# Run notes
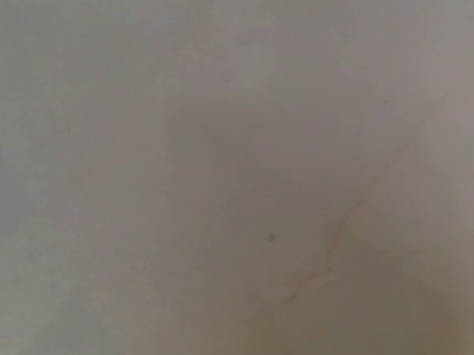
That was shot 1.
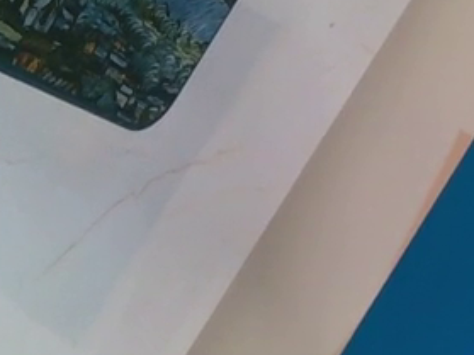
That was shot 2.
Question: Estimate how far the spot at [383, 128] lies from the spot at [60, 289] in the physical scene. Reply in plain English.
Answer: It's about 0.420 m.

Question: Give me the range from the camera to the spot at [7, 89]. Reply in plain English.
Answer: 0.274 m, roughly.

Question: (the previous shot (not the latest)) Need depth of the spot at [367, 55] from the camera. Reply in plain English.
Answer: Maybe 0.069 m.

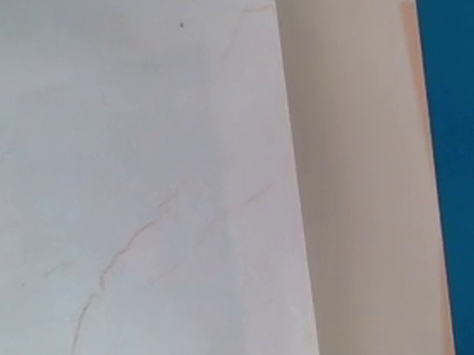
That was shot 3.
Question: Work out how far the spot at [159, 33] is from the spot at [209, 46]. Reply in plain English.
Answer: Roughly 0.063 m in a straight line.

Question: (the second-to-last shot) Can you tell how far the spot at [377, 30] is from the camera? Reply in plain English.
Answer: Around 0.632 m.

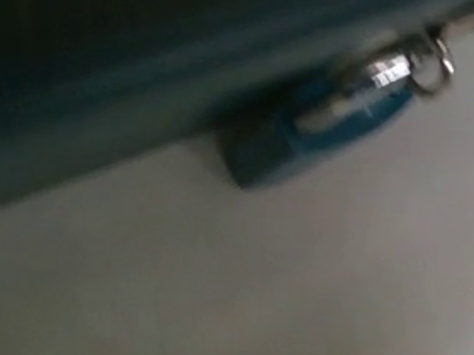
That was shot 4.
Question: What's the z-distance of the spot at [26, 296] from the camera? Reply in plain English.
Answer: Estimated at 0.103 m.

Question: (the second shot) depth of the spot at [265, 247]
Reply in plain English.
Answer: Depth: 0.714 m.

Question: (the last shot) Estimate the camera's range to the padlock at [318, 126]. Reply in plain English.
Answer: Roughly 0.088 m from the viewpoint.

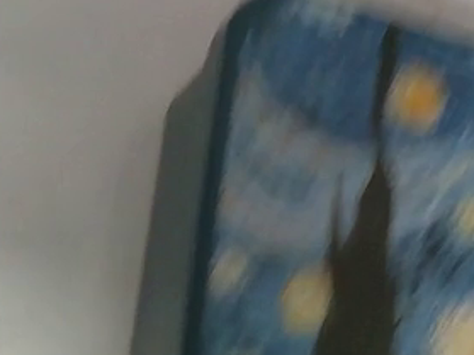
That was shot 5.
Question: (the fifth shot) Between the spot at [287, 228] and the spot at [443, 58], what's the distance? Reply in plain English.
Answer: Looks like 0.051 m.

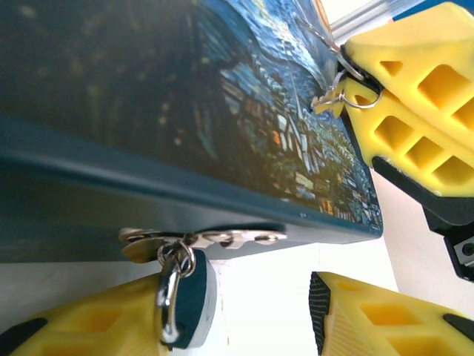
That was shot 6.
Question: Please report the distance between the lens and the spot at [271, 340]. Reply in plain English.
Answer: It's 0.158 m away.

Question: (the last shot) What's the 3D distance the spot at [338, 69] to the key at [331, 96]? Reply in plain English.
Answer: Approximately 0.014 m.

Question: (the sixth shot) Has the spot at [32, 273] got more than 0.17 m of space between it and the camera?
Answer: no

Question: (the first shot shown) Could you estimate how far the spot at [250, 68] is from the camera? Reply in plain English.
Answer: It's roughly 0.072 m from the lens.

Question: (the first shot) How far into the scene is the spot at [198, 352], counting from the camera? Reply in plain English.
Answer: Around 0.086 m.

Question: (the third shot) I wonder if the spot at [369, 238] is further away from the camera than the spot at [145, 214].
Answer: yes

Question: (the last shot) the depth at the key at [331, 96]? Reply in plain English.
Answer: 0.090 m.

